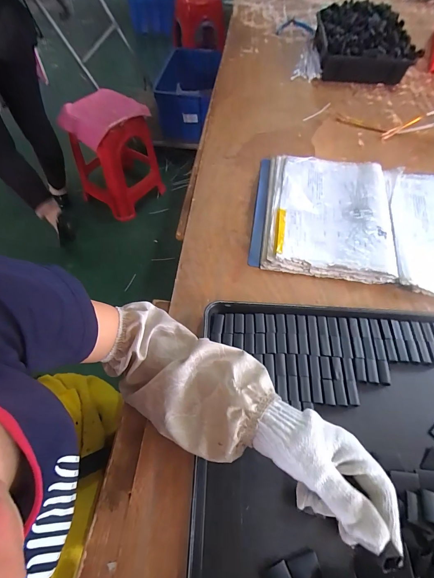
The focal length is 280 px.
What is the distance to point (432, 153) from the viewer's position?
0.729m

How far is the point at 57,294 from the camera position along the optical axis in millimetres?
270

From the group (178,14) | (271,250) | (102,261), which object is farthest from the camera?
(178,14)

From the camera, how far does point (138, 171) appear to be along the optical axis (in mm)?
1742

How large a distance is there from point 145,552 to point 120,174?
55.52 inches

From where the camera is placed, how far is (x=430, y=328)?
1.402ft

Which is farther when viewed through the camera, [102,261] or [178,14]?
[178,14]

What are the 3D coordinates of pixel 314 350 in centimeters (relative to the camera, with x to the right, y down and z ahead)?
(13.7, 8.9, 39.9)

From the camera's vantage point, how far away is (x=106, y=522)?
0.968 ft

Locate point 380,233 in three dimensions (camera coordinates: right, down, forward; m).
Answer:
(0.283, -0.093, 0.520)

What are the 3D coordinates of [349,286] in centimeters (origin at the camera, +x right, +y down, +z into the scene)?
(21.8, -0.1, 48.4)

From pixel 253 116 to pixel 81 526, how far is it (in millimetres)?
935

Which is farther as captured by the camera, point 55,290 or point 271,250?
point 271,250

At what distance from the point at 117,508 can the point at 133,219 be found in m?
1.479

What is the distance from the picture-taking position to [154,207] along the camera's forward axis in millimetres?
1710

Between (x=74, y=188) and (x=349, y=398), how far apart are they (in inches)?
64.72

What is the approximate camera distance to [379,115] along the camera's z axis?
0.821m

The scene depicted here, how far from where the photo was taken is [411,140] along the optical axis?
0.741m

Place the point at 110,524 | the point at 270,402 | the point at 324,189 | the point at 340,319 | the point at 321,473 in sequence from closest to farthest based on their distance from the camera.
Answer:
1. the point at 321,473
2. the point at 270,402
3. the point at 110,524
4. the point at 340,319
5. the point at 324,189

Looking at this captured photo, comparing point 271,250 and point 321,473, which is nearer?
point 321,473

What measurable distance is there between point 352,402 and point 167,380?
0.243m

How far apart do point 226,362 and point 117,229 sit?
142.1cm

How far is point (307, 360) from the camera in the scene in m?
0.389
